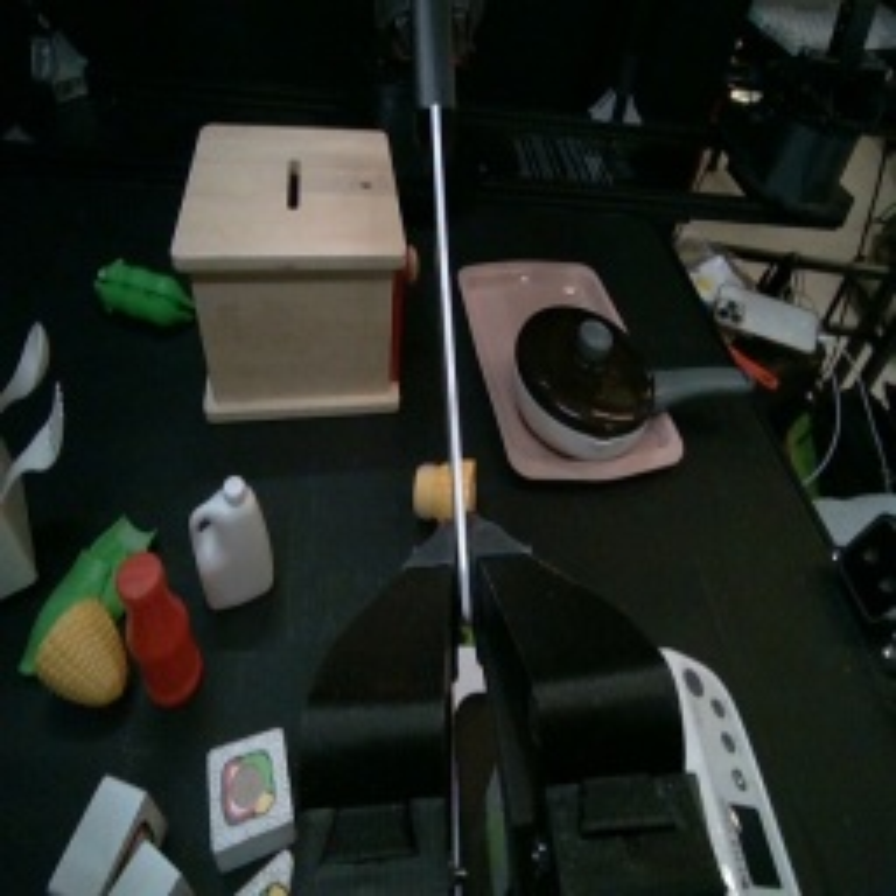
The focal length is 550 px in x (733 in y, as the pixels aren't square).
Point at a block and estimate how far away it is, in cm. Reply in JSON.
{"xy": [250, 799], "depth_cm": 21.4}
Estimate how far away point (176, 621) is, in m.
0.229
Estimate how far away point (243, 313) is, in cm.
30.5
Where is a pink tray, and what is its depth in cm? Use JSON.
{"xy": [498, 295], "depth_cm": 42.9}
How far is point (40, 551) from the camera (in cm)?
27.5
